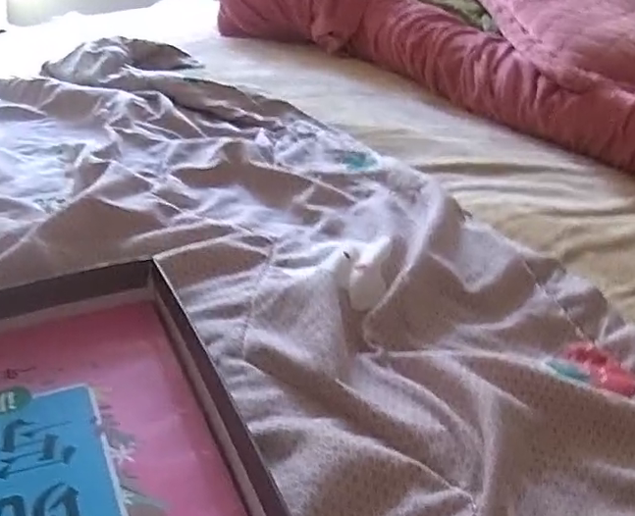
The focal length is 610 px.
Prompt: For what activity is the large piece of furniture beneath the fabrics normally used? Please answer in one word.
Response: Sleeping

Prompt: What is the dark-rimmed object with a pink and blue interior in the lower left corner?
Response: A shallow box or tray

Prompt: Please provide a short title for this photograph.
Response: Rumpled bedding and an open box

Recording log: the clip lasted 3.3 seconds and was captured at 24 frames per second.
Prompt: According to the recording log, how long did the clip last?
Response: The clip lasted 3.3 seconds.

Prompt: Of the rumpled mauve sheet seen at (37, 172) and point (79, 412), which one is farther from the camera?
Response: rumpled mauve sheet seen at (37, 172)

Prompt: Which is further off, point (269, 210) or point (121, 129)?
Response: point (121, 129)

